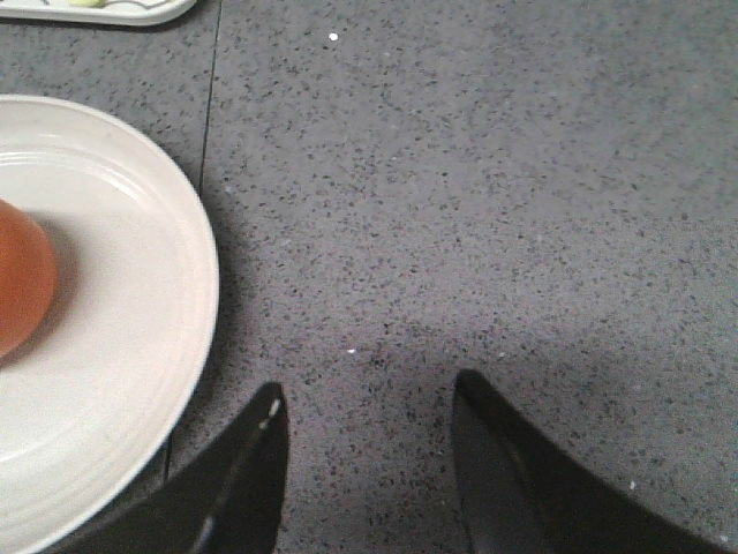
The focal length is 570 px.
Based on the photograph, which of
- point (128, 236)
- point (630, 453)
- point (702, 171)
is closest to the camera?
point (630, 453)

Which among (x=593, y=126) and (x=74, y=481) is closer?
(x=74, y=481)

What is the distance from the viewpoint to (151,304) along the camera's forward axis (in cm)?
25.1

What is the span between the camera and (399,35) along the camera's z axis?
32.4 centimetres

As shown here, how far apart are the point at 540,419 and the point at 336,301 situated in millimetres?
101

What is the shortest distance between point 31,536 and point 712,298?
0.979ft

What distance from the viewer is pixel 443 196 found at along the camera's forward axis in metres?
0.28

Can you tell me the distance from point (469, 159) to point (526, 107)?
47 mm

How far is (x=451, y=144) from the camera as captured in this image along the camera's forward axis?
0.29 meters

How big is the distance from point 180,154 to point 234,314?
90 mm

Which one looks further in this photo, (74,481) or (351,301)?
(351,301)

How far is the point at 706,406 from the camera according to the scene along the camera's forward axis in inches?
9.72

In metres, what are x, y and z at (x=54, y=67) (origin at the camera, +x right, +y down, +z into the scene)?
(-0.164, -0.104, 0.303)

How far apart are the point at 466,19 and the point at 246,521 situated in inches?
12.49

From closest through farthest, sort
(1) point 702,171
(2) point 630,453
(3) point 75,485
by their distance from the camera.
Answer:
(3) point 75,485 < (2) point 630,453 < (1) point 702,171

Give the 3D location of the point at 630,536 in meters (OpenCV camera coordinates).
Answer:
(0.029, 0.029, 0.062)

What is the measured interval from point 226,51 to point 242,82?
23mm

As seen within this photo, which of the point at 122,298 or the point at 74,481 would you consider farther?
the point at 122,298

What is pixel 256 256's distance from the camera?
26.5 cm

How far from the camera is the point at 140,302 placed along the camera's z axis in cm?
25.1

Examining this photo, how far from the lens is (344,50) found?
0.32 meters

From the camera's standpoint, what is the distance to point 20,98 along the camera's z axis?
25.9 cm

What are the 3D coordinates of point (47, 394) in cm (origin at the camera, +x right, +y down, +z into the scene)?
(-13.0, 5.4, 23.5)
